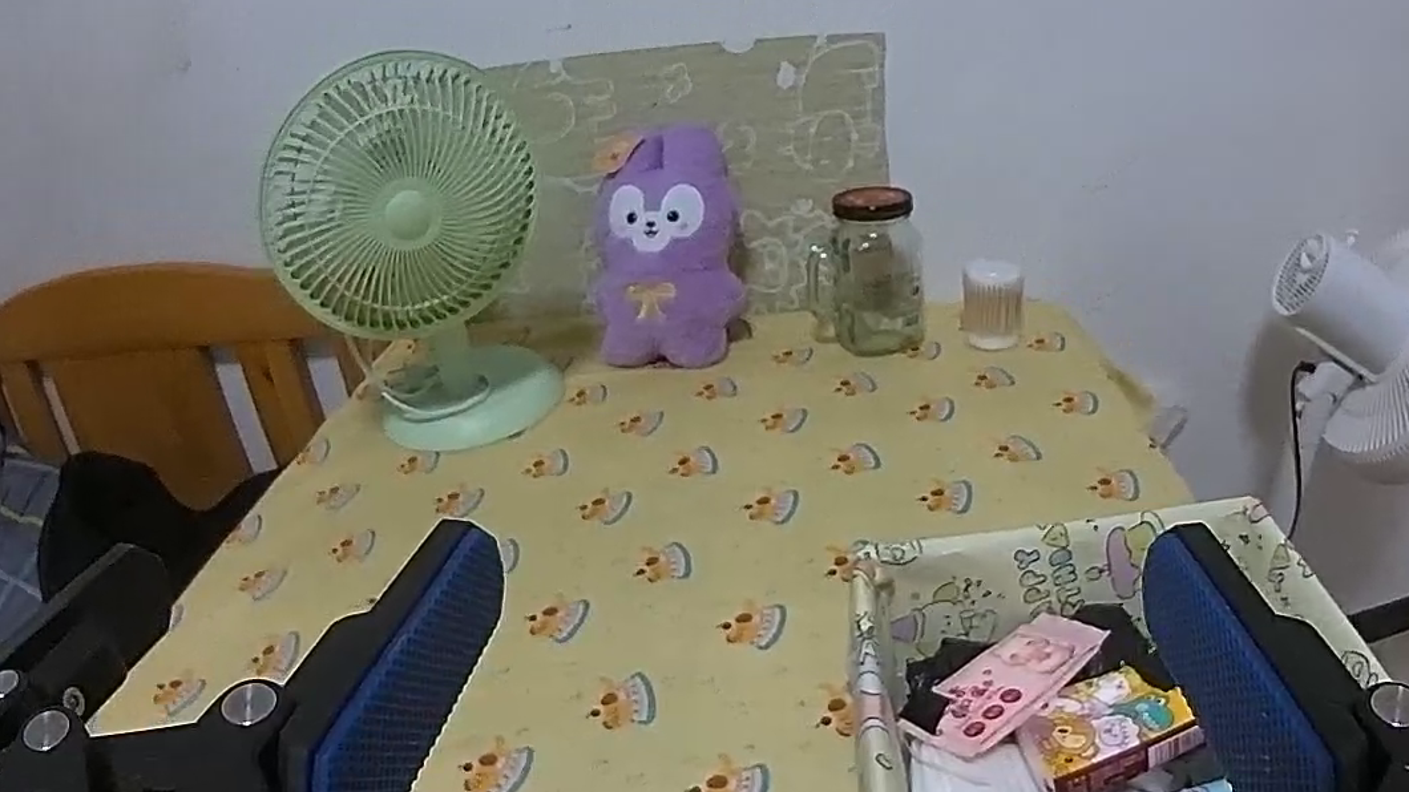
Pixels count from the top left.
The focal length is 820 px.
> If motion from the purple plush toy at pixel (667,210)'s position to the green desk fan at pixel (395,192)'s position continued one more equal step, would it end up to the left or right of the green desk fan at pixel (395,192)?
Left.
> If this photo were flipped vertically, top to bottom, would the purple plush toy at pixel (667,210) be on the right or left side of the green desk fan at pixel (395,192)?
Right.
